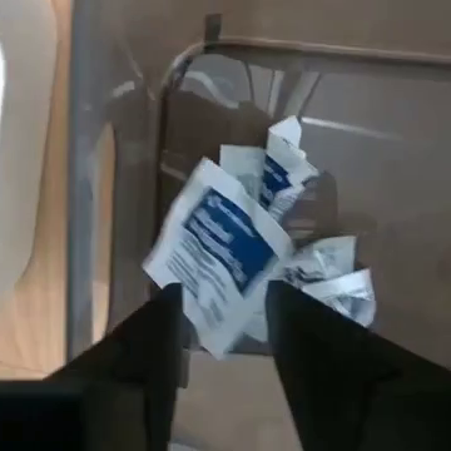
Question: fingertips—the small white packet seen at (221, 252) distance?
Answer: 0.026 m

